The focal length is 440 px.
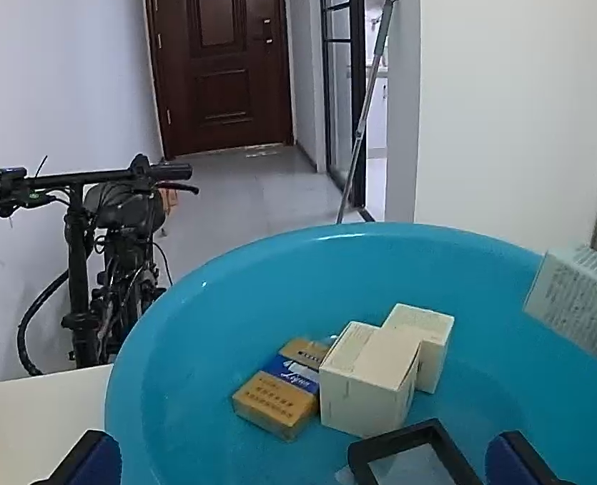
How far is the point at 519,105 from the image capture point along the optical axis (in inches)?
55.17

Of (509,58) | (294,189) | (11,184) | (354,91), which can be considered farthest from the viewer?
(294,189)

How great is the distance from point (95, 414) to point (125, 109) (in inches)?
104.46

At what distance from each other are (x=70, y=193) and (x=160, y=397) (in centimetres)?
56.5

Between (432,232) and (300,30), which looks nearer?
(432,232)

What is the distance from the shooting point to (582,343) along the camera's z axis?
0.127m

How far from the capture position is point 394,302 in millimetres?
379

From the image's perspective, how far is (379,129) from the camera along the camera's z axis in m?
2.667

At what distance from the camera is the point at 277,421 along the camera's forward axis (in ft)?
0.946

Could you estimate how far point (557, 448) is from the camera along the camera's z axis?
0.809ft

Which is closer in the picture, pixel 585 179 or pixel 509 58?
pixel 509 58

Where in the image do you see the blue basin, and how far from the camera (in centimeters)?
[191,339], 29.5 centimeters

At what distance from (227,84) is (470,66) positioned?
2843 mm

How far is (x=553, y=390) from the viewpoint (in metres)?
0.281

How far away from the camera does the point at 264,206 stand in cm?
285.2

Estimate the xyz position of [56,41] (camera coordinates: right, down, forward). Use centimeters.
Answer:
(-94.3, -83.0, 142.3)

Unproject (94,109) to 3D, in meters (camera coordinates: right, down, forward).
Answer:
(-0.996, -0.682, 1.935)

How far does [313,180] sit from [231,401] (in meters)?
2.996
